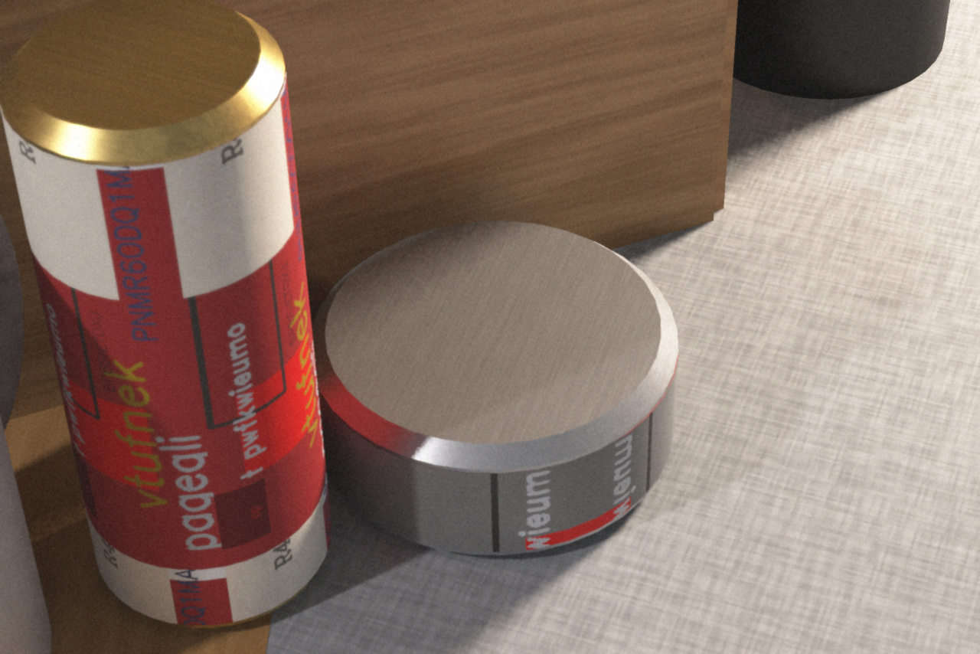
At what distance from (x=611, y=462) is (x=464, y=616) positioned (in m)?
0.047

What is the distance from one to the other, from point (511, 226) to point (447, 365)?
0.052 metres

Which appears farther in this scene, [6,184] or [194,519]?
[6,184]

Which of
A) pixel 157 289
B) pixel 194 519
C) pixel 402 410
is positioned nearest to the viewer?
pixel 157 289

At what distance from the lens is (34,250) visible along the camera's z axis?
1.326 ft

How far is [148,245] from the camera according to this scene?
1.264 feet

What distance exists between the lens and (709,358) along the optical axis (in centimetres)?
52.4

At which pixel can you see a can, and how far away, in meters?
(175, 300), 0.395 meters

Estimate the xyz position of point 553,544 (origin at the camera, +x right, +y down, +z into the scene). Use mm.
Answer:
(14, 49, 471)

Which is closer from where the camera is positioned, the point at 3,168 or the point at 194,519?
the point at 194,519

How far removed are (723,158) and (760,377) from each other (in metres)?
0.069

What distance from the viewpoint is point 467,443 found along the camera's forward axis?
0.454 meters

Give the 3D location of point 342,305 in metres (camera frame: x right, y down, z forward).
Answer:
(-0.034, -0.005, 0.488)

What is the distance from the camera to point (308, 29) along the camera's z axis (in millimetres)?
476

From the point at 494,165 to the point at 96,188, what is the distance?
163 mm

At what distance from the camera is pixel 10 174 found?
18.45 inches

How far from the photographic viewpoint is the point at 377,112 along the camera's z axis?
0.498 m

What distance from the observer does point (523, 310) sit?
1.594 ft
